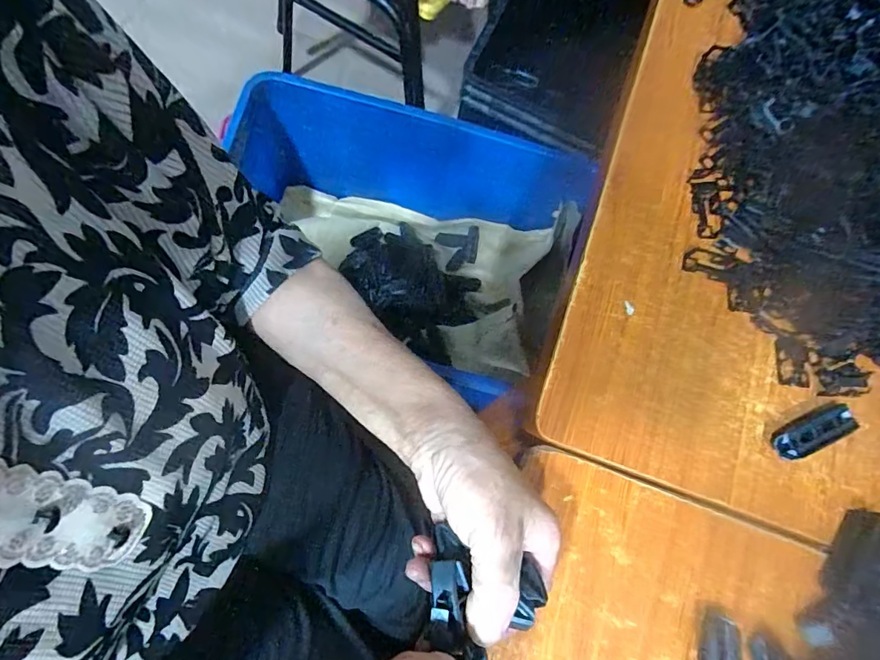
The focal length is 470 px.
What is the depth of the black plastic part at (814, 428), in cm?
35.2
